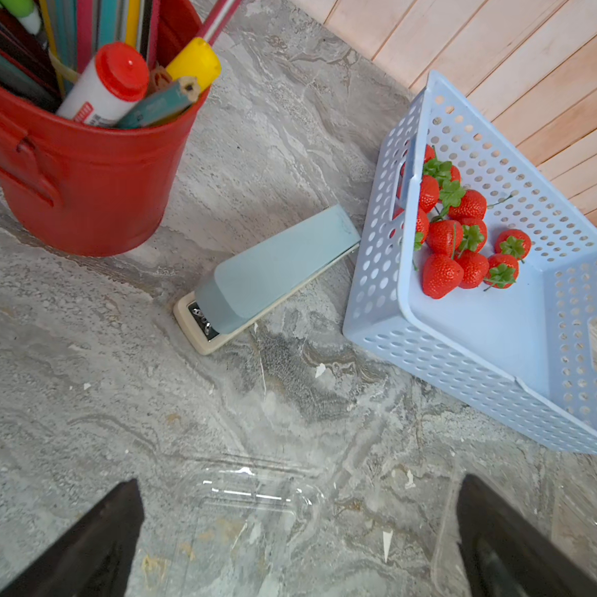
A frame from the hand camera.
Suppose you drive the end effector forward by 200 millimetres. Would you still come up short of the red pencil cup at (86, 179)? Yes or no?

no

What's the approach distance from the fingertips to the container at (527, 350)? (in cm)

28.2

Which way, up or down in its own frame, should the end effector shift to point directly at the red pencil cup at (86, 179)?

up

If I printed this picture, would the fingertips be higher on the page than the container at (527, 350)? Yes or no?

no

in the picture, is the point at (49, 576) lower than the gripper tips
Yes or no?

yes

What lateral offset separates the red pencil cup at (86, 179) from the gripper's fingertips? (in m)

left: 0.089

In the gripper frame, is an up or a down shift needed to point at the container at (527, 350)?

down

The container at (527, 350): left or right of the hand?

right

